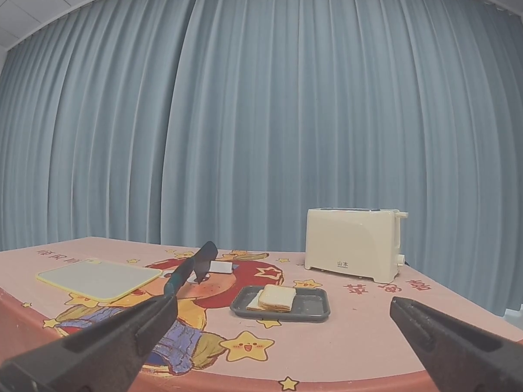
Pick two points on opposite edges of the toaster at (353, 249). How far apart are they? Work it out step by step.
Physical size ≈ 15.4 cm
Opposite edges: (352, 275), (357, 209)
Apparent size = √((357 - 352)² + (275 - 209)²) = 66 px
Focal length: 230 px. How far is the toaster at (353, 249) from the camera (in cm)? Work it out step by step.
Distance = focal length × physical size / apparent size = 230 × 15.4 / 66 = 53.7 cm
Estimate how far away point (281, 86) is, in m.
1.284
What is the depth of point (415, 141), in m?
1.238
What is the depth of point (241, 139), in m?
1.280
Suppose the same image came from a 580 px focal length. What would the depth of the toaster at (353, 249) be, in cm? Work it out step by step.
Distance = focal length × physical size / apparent size = 580 × 15.4 / 66 = 135.3 cm
